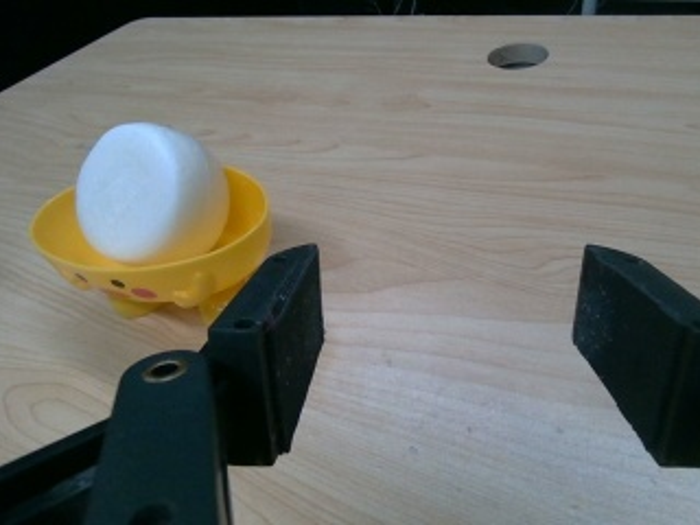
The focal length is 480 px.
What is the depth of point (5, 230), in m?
0.328
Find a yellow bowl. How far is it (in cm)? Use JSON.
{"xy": [197, 281], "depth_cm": 19.8}
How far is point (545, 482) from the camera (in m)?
0.166
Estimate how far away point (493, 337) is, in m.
0.209
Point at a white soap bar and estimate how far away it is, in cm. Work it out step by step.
Location: (152, 182)
Edges: (77, 193), (226, 193)
Size in the image = 226 - 77 = 149 px
True size ≈ 6.6 cm
Distance from the camera = focal length × true size / size in the image = 480 × 6.6 / 149 = 21.3 cm
